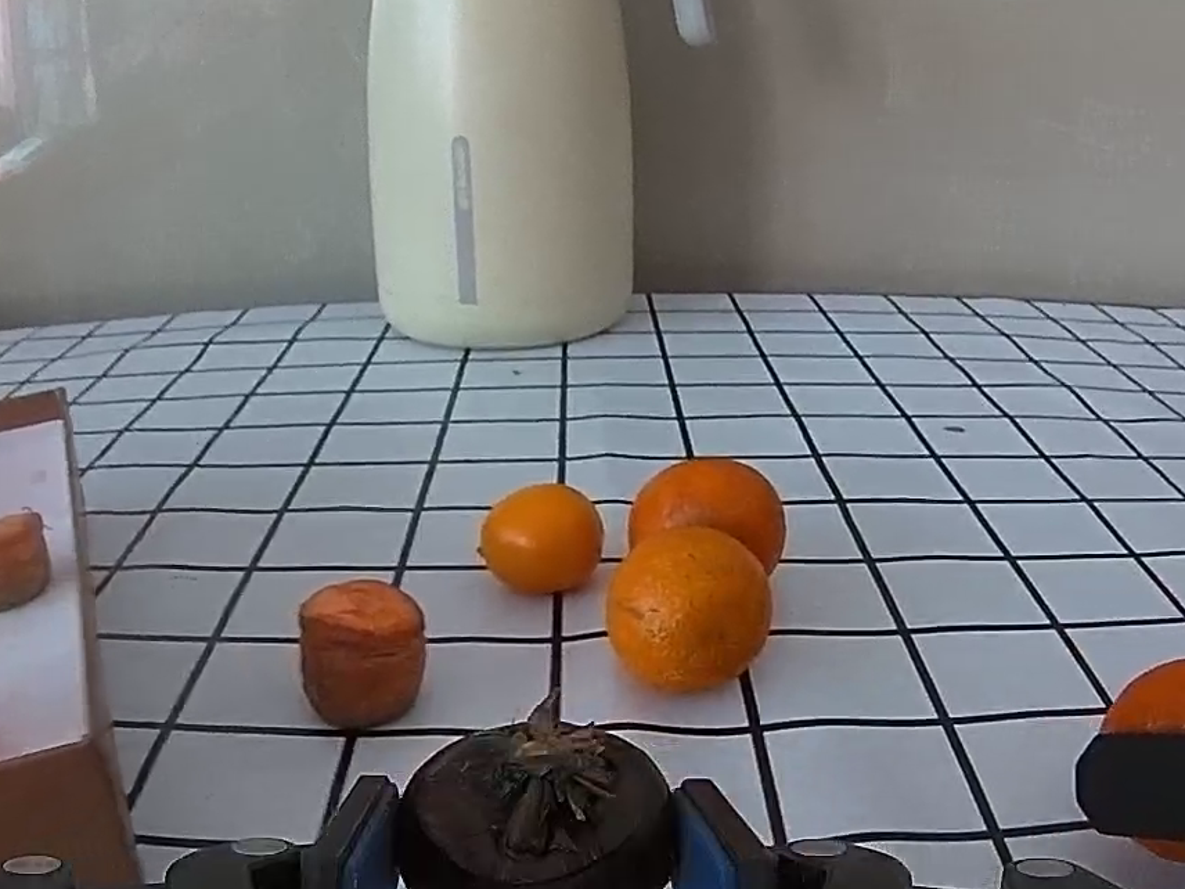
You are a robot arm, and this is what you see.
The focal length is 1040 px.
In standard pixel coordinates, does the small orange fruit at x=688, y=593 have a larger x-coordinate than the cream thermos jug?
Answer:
yes
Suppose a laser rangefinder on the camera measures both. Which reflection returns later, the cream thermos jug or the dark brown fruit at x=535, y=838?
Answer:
the cream thermos jug
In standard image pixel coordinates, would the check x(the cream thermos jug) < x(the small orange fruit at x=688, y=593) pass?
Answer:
yes
